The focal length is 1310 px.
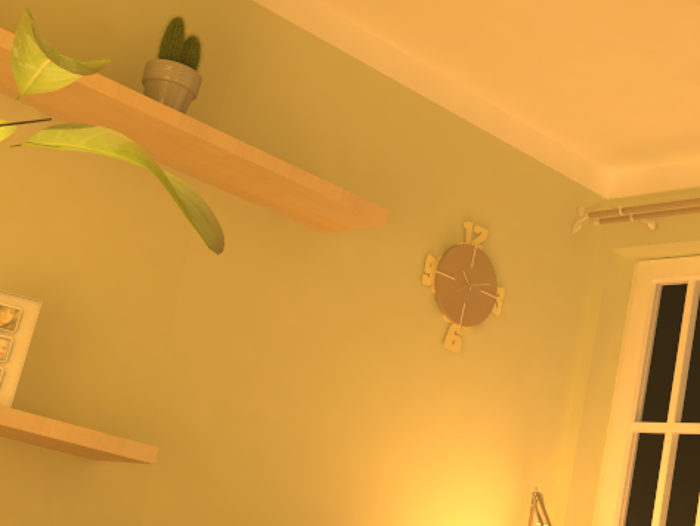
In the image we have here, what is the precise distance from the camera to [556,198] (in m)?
4.57

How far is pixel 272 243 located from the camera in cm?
381

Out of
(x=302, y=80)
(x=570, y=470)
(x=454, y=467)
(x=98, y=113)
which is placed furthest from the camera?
(x=570, y=470)

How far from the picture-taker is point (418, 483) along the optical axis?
409 cm

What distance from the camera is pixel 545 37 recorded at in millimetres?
3839

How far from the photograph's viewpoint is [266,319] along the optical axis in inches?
149

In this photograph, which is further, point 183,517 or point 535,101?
point 535,101

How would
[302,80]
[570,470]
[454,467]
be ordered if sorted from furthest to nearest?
[570,470] > [454,467] > [302,80]

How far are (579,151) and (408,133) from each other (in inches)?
31.1

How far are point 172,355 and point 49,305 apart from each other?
368 mm

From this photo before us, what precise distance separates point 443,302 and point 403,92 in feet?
2.22

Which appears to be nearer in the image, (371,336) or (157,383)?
(157,383)

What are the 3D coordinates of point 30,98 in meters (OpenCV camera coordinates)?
(-0.78, -0.40, 3.33)

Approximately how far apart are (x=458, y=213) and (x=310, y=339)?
28.6 inches

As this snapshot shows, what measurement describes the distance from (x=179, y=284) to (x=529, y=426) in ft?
4.65

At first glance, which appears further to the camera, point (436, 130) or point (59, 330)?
point (436, 130)

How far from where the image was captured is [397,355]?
13.4ft

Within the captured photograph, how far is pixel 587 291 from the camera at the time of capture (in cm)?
464

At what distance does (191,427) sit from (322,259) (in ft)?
2.14

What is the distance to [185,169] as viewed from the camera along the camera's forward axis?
11.8 feet

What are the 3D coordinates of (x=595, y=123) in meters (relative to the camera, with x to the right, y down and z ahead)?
(0.83, -0.47, 4.36)

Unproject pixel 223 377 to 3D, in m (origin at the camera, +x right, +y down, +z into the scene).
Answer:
(-0.34, 0.32, 3.68)

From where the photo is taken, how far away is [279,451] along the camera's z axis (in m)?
3.78
